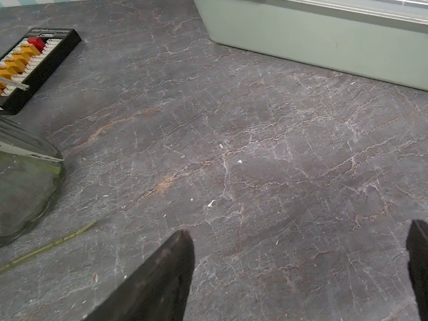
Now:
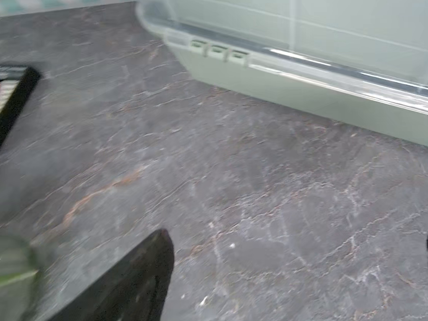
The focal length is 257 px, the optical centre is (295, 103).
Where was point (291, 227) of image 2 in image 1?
[295, 148]
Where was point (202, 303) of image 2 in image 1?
[209, 205]
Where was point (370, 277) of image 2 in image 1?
[370, 188]
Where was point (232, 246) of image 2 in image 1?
[239, 162]
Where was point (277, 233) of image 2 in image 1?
[282, 153]
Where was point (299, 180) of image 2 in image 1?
[303, 115]
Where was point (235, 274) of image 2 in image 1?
[241, 183]
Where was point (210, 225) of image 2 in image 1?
[220, 146]
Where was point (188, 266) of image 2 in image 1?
[198, 176]
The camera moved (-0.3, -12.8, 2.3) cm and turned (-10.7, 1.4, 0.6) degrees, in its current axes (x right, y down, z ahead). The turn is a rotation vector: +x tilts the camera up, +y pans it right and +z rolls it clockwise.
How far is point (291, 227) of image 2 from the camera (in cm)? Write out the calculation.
Same point in image 1: (295, 148)
Lens distortion: small, but non-square pixels can throw off triangulation
Depth by eye ≈ 27.0 cm
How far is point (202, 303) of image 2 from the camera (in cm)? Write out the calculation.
Same point in image 1: (209, 205)
Lens distortion: small, but non-square pixels can throw off triangulation
Depth by eye ≈ 23.8 cm
